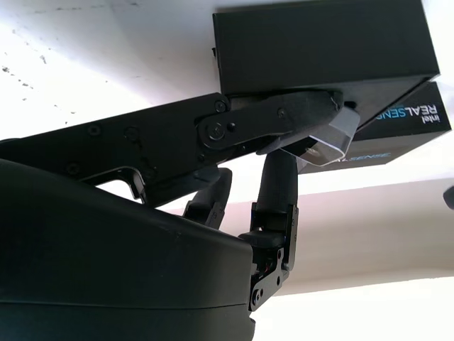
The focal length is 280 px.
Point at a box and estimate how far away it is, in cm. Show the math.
Position in the image: (318, 49)
Endpoints: (218, 62), (437, 62)
Size in the image = 437 - 218 = 219 px
Physical size ≈ 8.3 cm
Depth = focal length · physical size / size in the image = 280 · 8.3 / 219 = 10.6 cm
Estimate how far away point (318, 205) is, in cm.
107.2
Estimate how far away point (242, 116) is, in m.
0.091
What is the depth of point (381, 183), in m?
0.700
